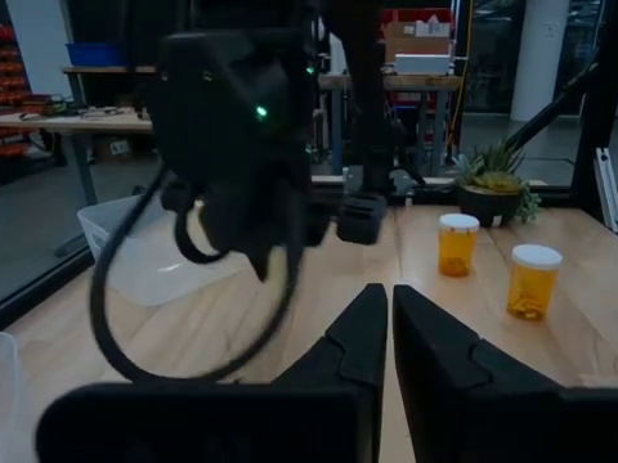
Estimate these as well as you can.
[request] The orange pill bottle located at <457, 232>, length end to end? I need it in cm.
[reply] about 7.5 cm
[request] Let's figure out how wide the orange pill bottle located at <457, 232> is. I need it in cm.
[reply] about 4.3 cm
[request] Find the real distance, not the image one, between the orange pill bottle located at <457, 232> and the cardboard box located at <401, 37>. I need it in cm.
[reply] about 291.5 cm
